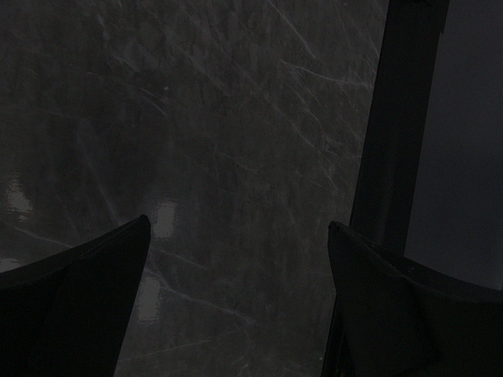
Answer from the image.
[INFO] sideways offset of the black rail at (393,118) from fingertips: right: 0.195 m
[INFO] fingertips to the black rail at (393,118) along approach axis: 0.260 m
